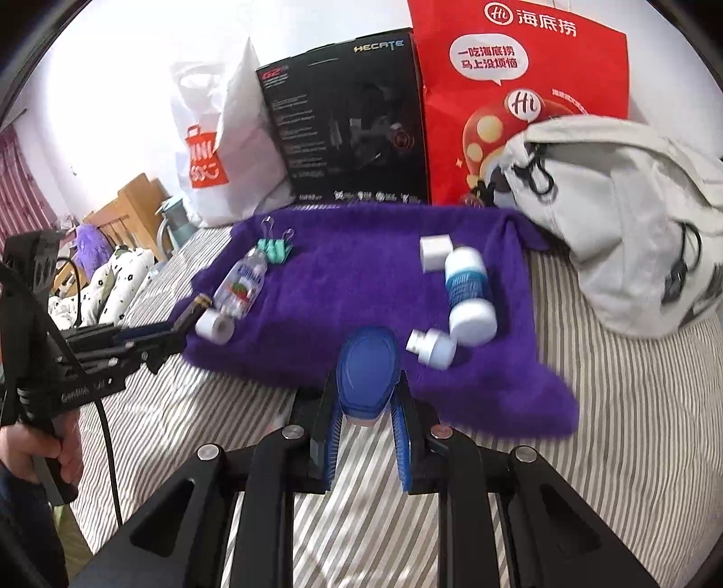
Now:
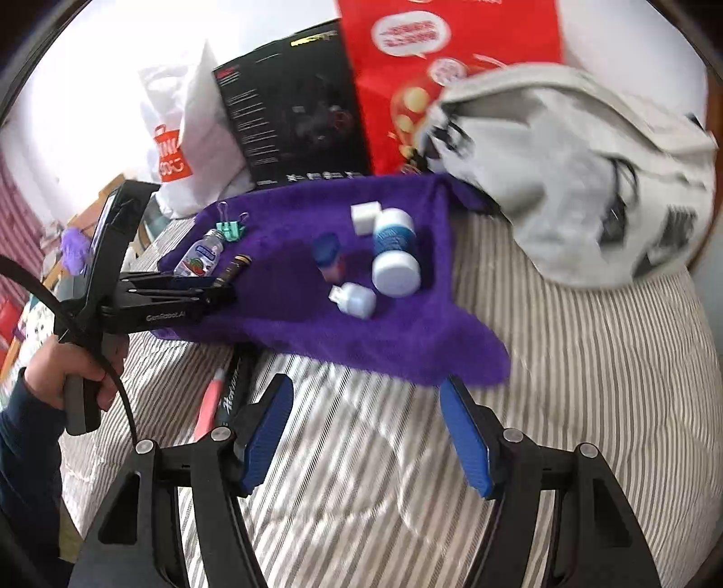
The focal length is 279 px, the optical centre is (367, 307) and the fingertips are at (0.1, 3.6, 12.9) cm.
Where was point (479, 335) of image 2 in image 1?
[560, 392]
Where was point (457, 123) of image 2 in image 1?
[544, 166]
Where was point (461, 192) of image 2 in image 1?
[527, 231]
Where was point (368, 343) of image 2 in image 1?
[451, 395]
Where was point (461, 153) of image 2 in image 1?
[543, 196]
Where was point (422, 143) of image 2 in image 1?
[490, 175]
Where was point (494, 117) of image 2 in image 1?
[577, 164]
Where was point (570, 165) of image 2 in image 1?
[649, 227]
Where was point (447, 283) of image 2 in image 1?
[531, 340]
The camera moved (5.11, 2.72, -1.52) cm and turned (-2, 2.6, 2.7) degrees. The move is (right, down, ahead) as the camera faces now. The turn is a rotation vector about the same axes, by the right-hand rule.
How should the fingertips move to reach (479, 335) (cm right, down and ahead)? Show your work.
Match in image 1: (560, 392)
Lens distortion: too large to triangulate
Depth ~ 16.6 cm
Right of the camera ~ 7.1 cm
Down from the camera ~ 1.8 cm
From the fingertips = (right, down, depth) - fingertips = (7.1, 1.8, 16.6) - (0.1, 3.6, 12.9) = (7.0, -1.8, 3.7) cm
Is that point where the fingertips would close? no
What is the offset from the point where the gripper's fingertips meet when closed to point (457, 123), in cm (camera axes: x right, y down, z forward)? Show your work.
Match in image 1: (544, 166)
Lens distortion: too large to triangulate
Depth ~ 18.3 cm
Right of the camera ~ 7.4 cm
Down from the camera ~ -15.1 cm
From the fingertips = (right, down, depth) - fingertips = (7.4, -15.1, 18.3) - (0.1, 3.6, 12.9) = (7.3, -18.7, 5.4) cm
Is that point where the fingertips would close? no
